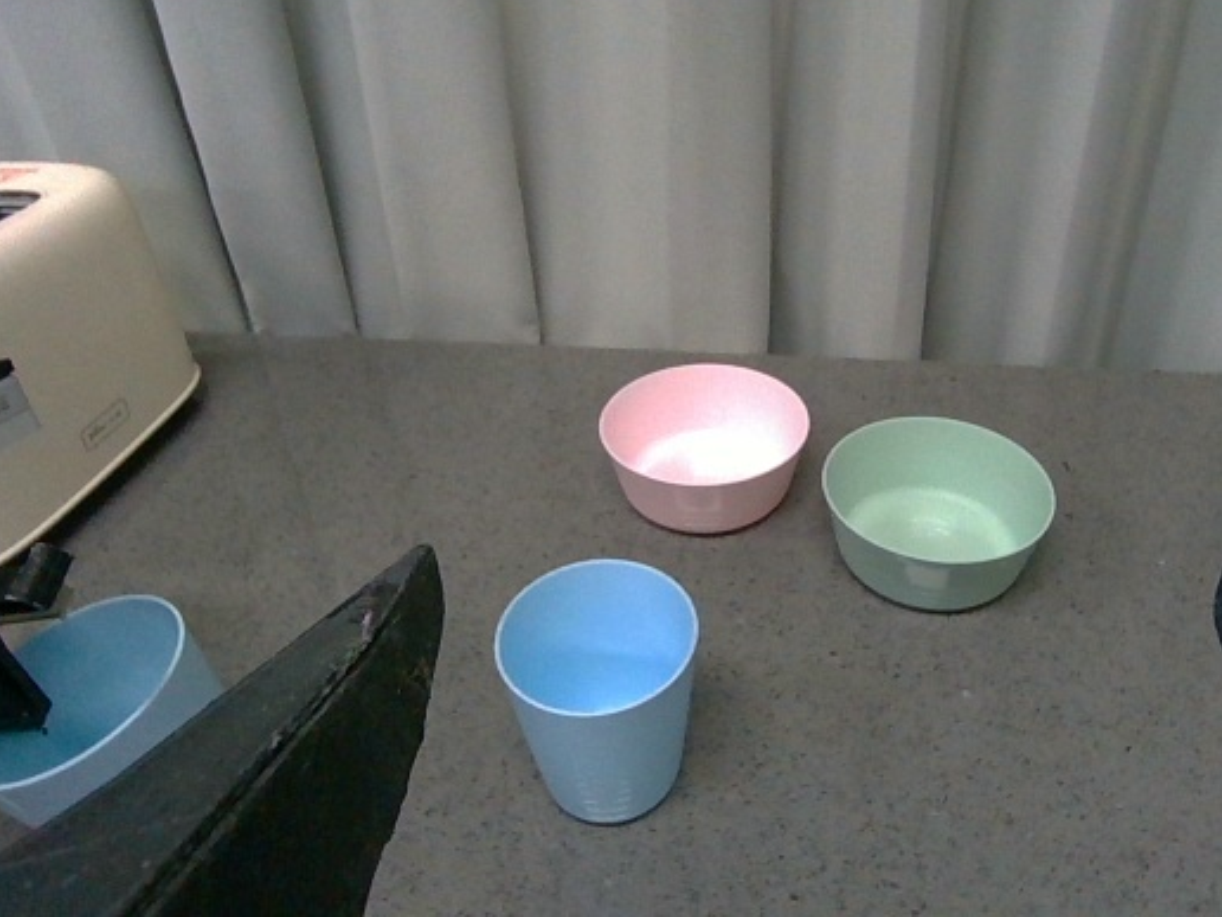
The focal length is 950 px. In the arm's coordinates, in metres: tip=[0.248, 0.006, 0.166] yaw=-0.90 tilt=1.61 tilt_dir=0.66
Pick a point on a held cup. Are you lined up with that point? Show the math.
Held cup: at (91, 695)
Going straight down, the gripper lands: below the picture
Gap right in the picture ≈ -0.263 m
Gap up in the picture ≈ 0.182 m
Picture right, in the arm's axes = (cos(yaw), sin(yaw)) = (cos(-0.90), sin(-0.90)) = (0.622, -0.783)
Picture up, in the arm's axes = (-sin(yaw), cos(yaw)) = (0.783, 0.622)
Move = gap right · picture right + gap up · picture up = -0.263 · (0.622, -0.783) + 0.182 · (0.783, 0.622) = (-0.021, 0.319) m
New position = tip + move = (0.248, 0.006) + (-0.021, 0.319) = (0.227, 0.325) m
Distance to move = √((-0.021)² + 0.319²) = 0.320 m
Lined up (within 0.02 m)? 0.320 ≥ 0.02, so no
